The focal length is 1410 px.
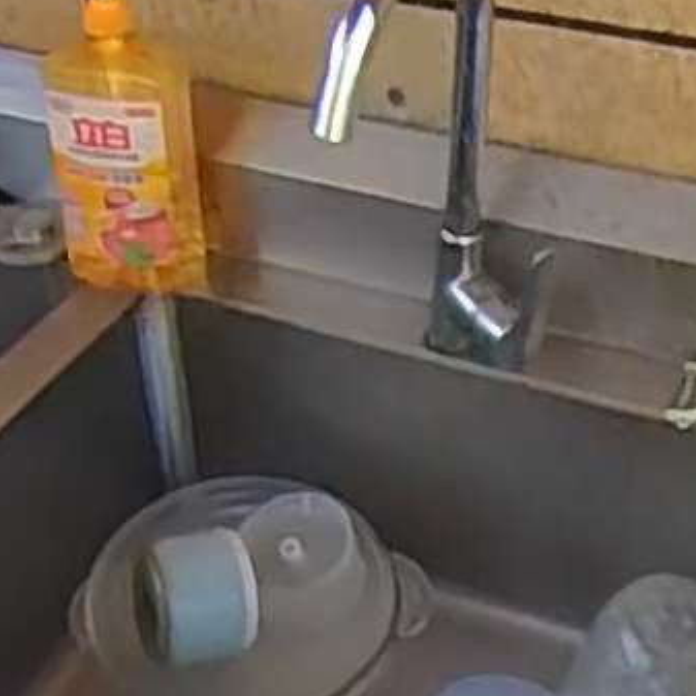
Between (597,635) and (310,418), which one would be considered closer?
(597,635)

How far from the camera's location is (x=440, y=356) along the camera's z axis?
3.337 feet

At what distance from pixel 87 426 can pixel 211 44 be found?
31.6 centimetres

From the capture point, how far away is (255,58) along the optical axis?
1.045 metres

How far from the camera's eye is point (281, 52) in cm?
102.6

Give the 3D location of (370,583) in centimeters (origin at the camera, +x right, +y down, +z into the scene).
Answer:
(1.6, 16.3, 100.3)

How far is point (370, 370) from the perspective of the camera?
3.504 ft

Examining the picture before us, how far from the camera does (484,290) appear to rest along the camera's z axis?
957 millimetres

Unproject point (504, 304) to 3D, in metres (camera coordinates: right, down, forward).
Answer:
(0.104, -0.029, 0.933)

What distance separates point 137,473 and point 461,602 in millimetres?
279

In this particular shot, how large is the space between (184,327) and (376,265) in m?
0.175

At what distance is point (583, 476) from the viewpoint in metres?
1.040

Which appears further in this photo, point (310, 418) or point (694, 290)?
point (310, 418)

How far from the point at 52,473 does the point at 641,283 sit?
498 mm

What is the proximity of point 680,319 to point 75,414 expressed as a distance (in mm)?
475

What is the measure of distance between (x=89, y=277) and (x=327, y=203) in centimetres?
19.6

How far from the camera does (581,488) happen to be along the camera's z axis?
3.444ft

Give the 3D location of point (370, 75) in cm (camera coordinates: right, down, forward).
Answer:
(1.6, -19.6, 100.6)

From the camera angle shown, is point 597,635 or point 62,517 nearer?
point 597,635

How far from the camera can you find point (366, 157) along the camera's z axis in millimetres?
1020

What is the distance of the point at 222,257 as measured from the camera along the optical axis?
1.125 meters
